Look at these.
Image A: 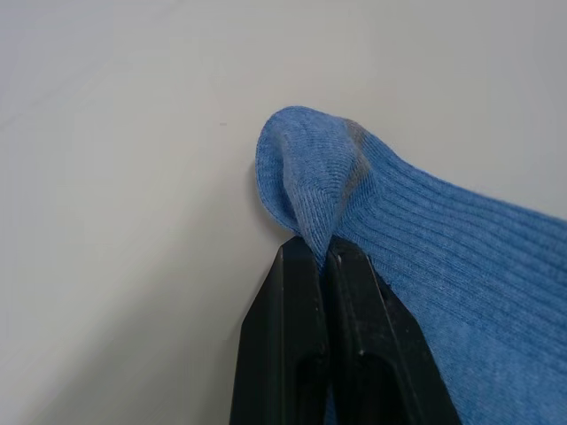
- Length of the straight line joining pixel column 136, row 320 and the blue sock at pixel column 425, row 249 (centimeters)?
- 8.2 cm
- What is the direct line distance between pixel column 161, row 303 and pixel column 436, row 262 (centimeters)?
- 7.7 cm
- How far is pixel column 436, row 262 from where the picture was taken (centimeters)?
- 9.5 cm
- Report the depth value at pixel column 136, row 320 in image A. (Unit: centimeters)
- 9.5 cm
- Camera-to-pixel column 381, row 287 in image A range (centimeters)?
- 7.0 cm
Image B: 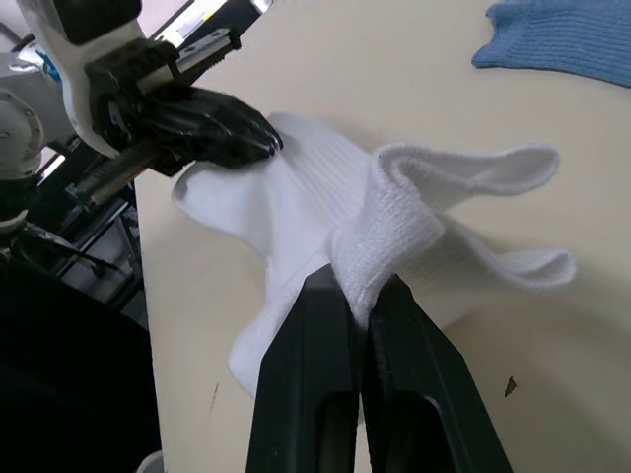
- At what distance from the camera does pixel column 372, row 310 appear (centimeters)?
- 7.0 cm
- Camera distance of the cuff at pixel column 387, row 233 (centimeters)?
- 7.1 cm
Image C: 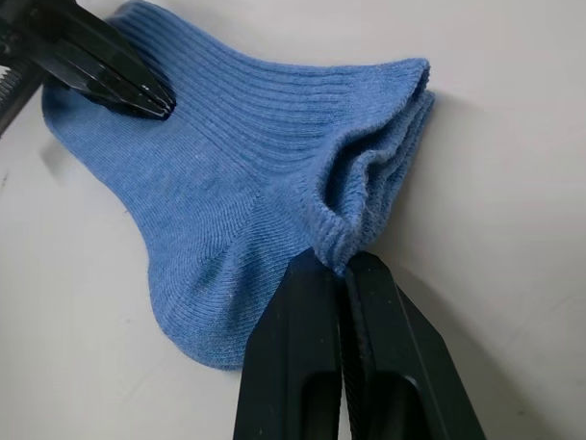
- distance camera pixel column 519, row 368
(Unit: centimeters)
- 8.2 cm
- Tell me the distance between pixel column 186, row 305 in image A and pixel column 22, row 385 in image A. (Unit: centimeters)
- 4.3 cm
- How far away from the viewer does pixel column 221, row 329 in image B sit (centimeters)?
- 24.3 cm
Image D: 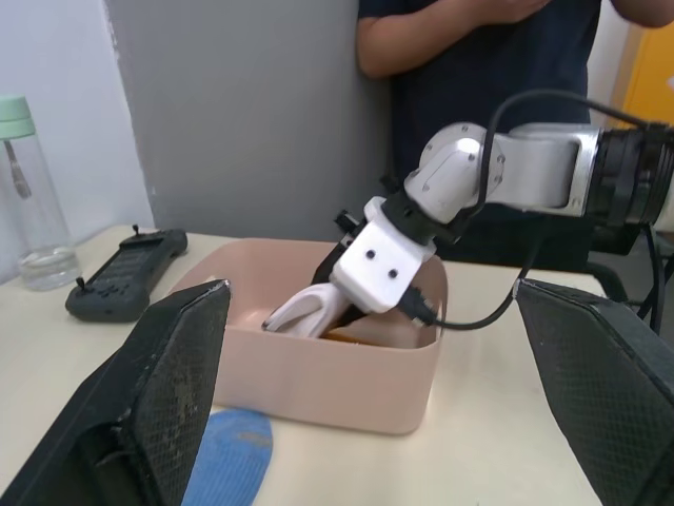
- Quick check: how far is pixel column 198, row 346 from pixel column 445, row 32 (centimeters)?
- 66.6 cm
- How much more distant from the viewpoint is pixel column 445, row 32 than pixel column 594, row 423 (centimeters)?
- 54.4 cm
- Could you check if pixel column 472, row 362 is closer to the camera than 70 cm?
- Yes
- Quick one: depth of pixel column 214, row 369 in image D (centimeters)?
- 8.9 cm
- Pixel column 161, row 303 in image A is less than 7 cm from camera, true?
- No
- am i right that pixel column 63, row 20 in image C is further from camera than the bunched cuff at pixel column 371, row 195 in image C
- Yes
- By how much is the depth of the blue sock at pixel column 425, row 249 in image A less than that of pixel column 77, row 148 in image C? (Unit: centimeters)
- 7.9 cm
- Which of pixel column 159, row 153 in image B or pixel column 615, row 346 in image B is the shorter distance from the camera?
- Pixel column 615, row 346 in image B
